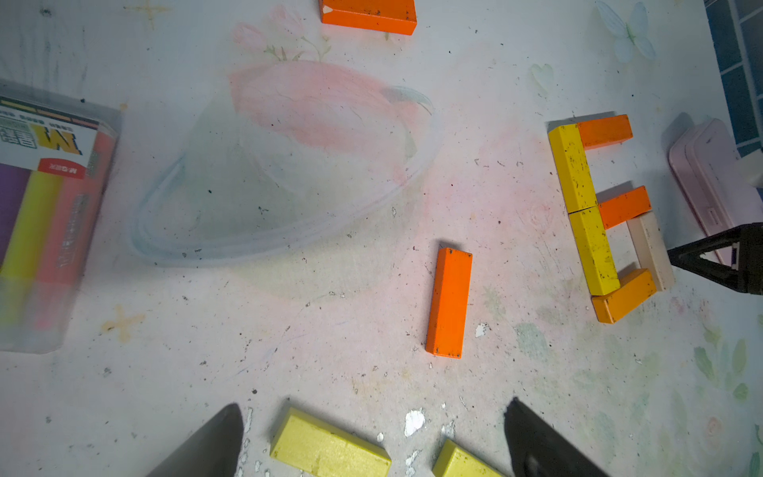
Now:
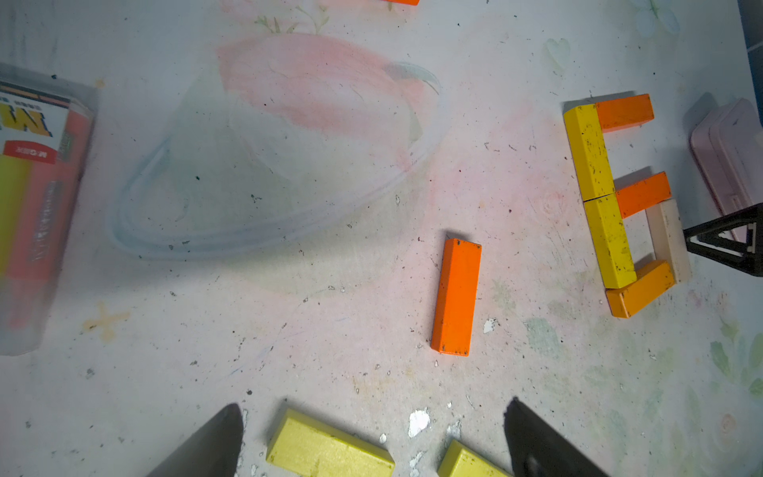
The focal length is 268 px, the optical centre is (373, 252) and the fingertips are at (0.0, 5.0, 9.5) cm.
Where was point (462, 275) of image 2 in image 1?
[455, 282]
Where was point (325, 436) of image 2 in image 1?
[326, 433]
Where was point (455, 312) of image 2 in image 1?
[448, 317]
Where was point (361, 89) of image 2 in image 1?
[360, 110]
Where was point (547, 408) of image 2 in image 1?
[538, 409]
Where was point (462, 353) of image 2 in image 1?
[455, 356]
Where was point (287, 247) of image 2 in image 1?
[291, 255]
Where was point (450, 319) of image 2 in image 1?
[443, 323]
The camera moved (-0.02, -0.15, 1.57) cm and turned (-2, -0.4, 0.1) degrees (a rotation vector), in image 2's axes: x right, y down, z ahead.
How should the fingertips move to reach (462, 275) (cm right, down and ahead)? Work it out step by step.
Match in image 1: (455, 282)
Lens distortion: small
Without the rotation = (455, 282) rotated by (2, 0.4, -0.1) degrees = (457, 272)
Shift in x = 457 - 462 = -5 px, too small to triangulate
Estimated depth ≈ 22.3 cm
Right of the camera = (x - centre x) · depth / focal length = (462 - 373) · 22.3 / 268 = 7.4 cm
Down from the camera = (y - centre y) · depth / focal length = (275 - 252) · 22.3 / 268 = 1.9 cm
Offset = (right, down, depth) - fingertips = (7.4, 1.9, 22.3) - (0.0, 5.0, 9.5) = (7.4, -3.1, 12.8) cm
Between the fingers? no
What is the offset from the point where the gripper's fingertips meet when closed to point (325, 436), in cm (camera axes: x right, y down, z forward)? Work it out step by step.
Match in image 1: (326, 433)
Lens distortion: small
Without the rotation = (326, 433) rotated by (2, 0.4, -0.1) degrees = (329, 420)
Shift in y = 420 - 436 = -16 px
Pixels from centre = 420 - 252 = 168 px
Depth = (focal length · move down - pixels from centre · move ahead) / shift = (268 · (-0.15) - 168 · 1.57) / (-16) = (-40.2 - 263.76) / (-16) = -303.96 / (-16) = 19.0 cm
Right of the camera ≈ -3.4 cm
Down from the camera ≈ 12.1 cm
Offset = (right, down, depth) - fingertips = (-3.4, 12.1, 19.0) - (0.0, 5.0, 9.5) = (-3.4, 7.1, 9.5) cm
Between the fingers? no
